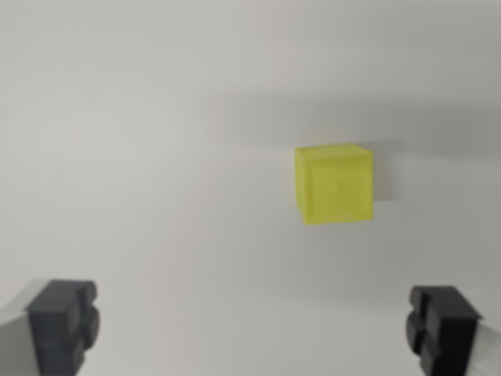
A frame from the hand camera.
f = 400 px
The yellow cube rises 51 mm from the table.
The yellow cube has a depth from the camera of 311 mm.
